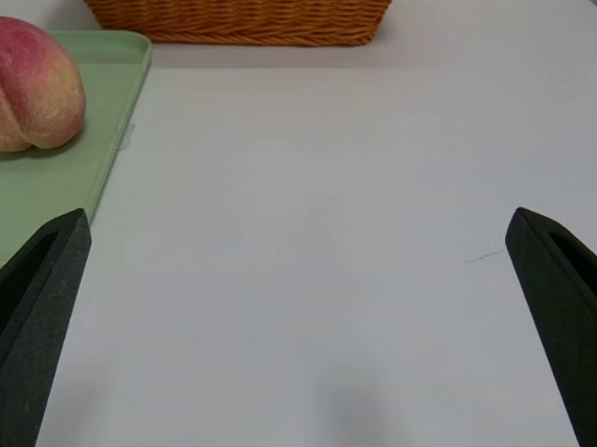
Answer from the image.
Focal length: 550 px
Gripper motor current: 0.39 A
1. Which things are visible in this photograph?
A peach, a green tray or board, a brown woven basket, a white surface and two dark gripper fingers are visible.
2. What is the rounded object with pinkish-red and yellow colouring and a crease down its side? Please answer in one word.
Peach
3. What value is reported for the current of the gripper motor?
The reported gripper motor current is 0.39 A.
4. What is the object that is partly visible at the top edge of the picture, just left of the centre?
A brown woven basket
5. Which is closer to the camera if you compare the point at (x=554, y=310) and the peach at (x=14, y=85)?
the point at (x=554, y=310)
